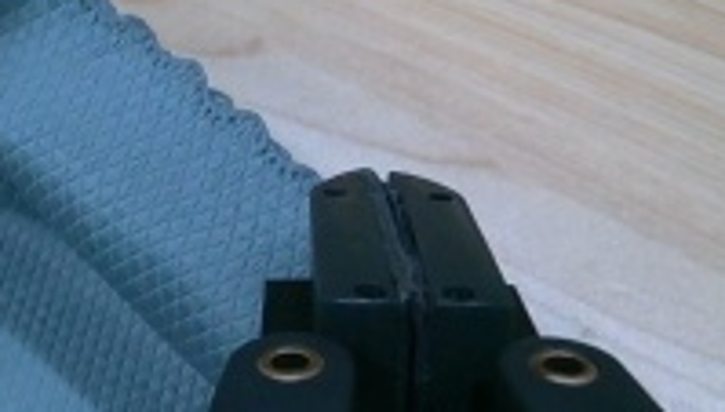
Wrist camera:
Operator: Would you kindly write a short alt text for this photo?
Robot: A black robot gripper with closed jaws beside a textured blue cloth on a light surface.
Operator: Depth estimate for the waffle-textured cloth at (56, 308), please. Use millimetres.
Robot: Approximately 139mm.
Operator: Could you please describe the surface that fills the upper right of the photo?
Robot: It is pale with soft, streaky lines that look like wood grain.
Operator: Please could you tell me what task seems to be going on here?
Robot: The gripper appears to be handling or reaching for the blue cloth, perhaps to move or fold it.
